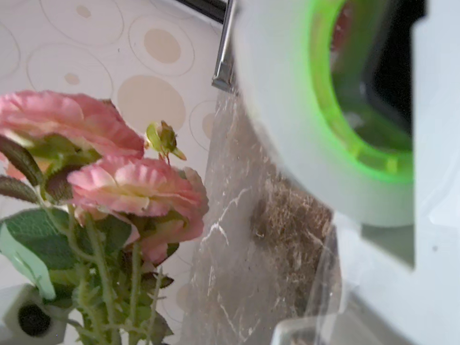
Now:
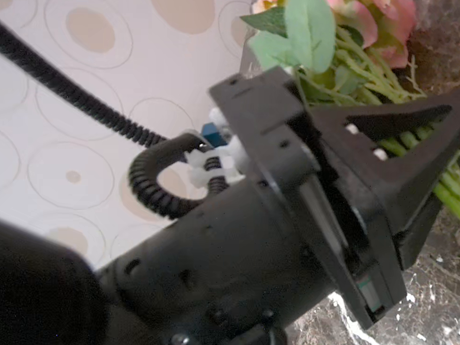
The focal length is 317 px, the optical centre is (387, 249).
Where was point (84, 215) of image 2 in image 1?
hidden
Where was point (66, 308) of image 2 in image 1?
moved
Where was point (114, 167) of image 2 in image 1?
hidden
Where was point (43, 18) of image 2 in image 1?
hidden
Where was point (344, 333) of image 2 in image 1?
out of view
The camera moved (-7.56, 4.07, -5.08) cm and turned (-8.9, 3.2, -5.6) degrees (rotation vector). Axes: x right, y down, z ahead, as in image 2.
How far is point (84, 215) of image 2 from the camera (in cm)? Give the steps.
Same point in image 1: hidden, so can't triangulate
Depth ≈ 55.1 cm
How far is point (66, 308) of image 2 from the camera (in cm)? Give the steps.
Same point in image 1: it moved, so can't triangulate
Depth ≈ 7.1 cm
